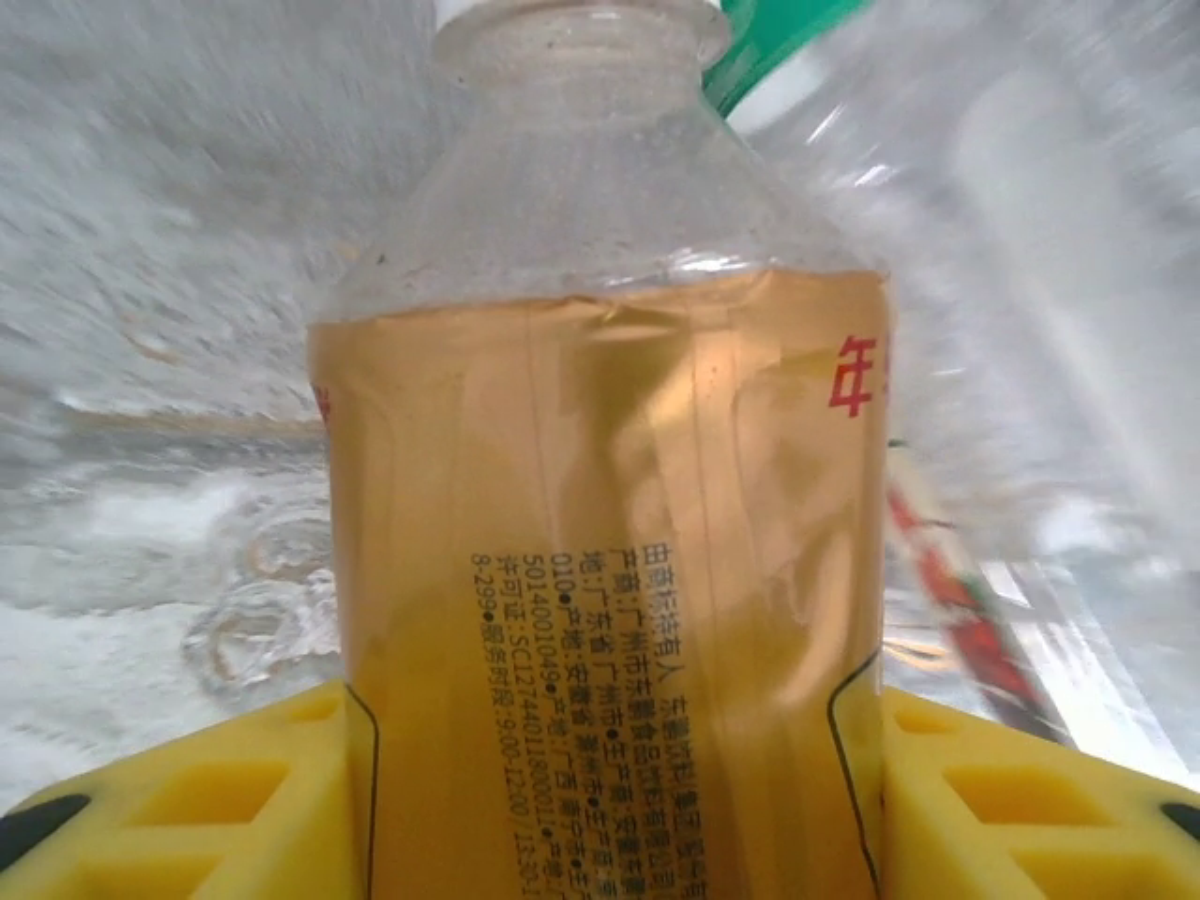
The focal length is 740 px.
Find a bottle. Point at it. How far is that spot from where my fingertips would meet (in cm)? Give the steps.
Where the fingertips would meet: at (619, 727), depth ~ 9.3 cm
Bottle: at (602, 366), depth ~ 6.2 cm
Forward = object depth - fingertip depth = 6.2 - 9.3 = -3.1 cm
Right of the fingertips ~ -0.2 cm
Down from the fingertips ~ -4.2 cm
Total distance = sqrt(forward**2 + right**2 + down**2) = sqrt((-3.1)**2 + (-0.2)**2 + (-4.2)**2) = 5.2 cm
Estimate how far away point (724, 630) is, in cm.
6.5
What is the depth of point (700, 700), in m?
0.065
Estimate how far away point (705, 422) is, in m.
0.064
